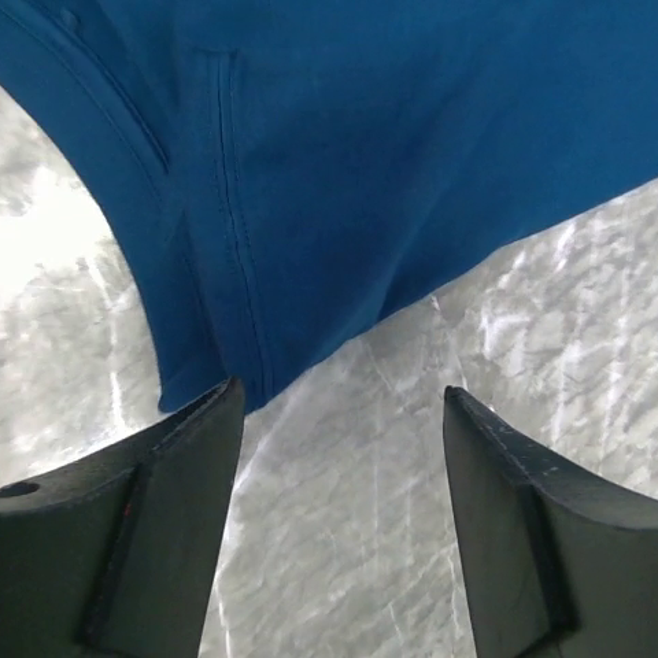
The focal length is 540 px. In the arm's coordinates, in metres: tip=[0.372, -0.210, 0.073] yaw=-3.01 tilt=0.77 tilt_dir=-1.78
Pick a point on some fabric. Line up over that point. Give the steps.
Fabric: at (298, 165)
Going straight down, the gripper lands at: (305, 356)
Error right in the picture ≈ -0.004 m
Error up in the picture ≈ 0.068 m
Picture right, in the arm's axes = (cos(yaw), sin(yaw)) = (cos(-3.01), sin(-3.01)) = (-0.991, -0.131)
Picture up, in the arm's axes = (-sin(yaw), cos(yaw)) = (0.131, -0.991)
Move = error right × picture right + error up × picture up = -0.004 × (-0.991, -0.131) + 0.068 × (0.131, -0.991) = (0.013, -0.067) m
Goal = tip + move = (0.372, -0.210) + (0.013, -0.067) = (0.385, -0.277) m
Length of the move = √(0.013² + (-0.067)²) = 0.068 m
Already lined up (within 0.02 m)? 0.068 ≥ 0.02, so no
